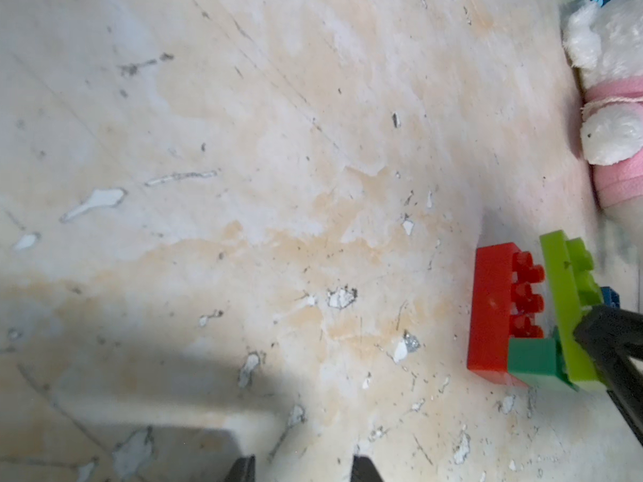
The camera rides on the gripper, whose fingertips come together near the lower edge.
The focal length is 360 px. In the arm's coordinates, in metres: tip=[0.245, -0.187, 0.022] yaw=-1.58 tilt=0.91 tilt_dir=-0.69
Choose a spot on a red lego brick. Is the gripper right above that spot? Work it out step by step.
Red lego brick: at (507, 302)
Spot straight below the gripper: (307, 474)
Error right in the image ≈ 0.120 m
Error up in the image ≈ 0.051 m
Image right, in the arm's axes = (cos(yaw), sin(yaw)) = (cos(-1.58), sin(-1.58)) = (-0.009, -1.000)
Image up, in the arm's axes = (-sin(yaw), cos(yaw)) = (1.000, -0.009)
Move = error right × image right + error up × image up = 0.120 × (-0.009, -1.000) + 0.051 × (1.000, -0.009) = (0.050, -0.120) m
Target = tip + move = (0.245, -0.187) + (0.050, -0.120) = (0.295, -0.307) m
Length of the move = √(0.050² + (-0.120)²) = 0.130 m
Lined up (within 0.02 m)? 0.130 ≥ 0.02, so no
